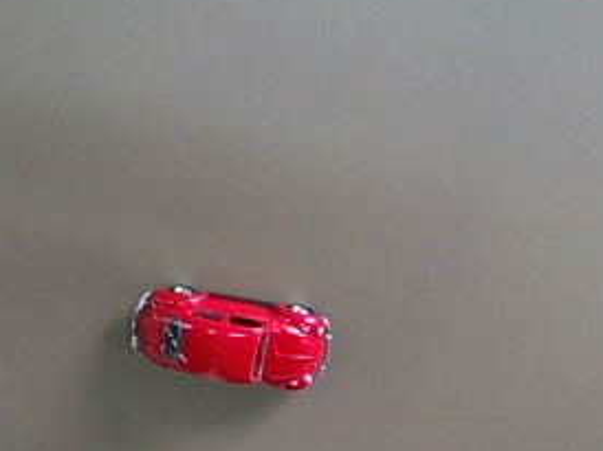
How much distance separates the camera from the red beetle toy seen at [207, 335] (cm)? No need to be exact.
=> 46 cm
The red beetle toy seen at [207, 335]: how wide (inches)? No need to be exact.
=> 2 in
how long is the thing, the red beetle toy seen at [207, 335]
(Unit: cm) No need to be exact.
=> 11 cm
